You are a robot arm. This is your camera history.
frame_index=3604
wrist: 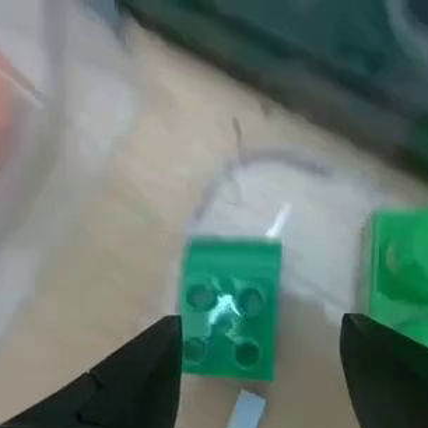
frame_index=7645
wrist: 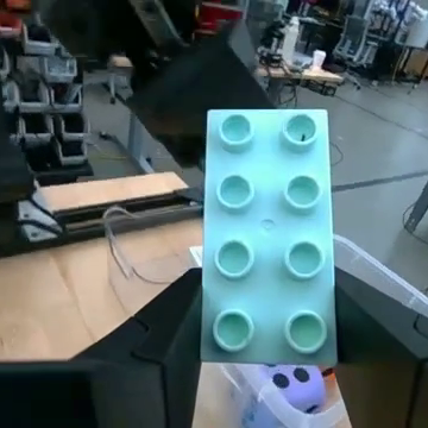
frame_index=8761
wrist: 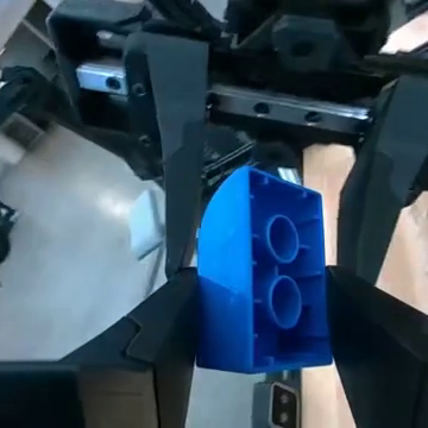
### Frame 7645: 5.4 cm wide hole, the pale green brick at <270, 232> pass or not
yes

